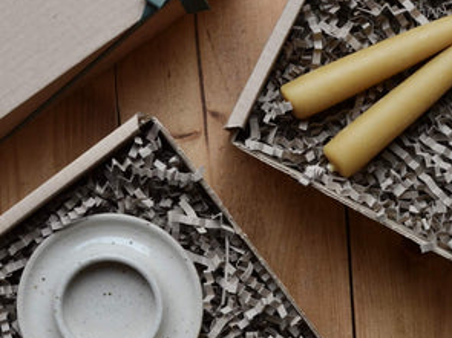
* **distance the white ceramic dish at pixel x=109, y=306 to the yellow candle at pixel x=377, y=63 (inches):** 8
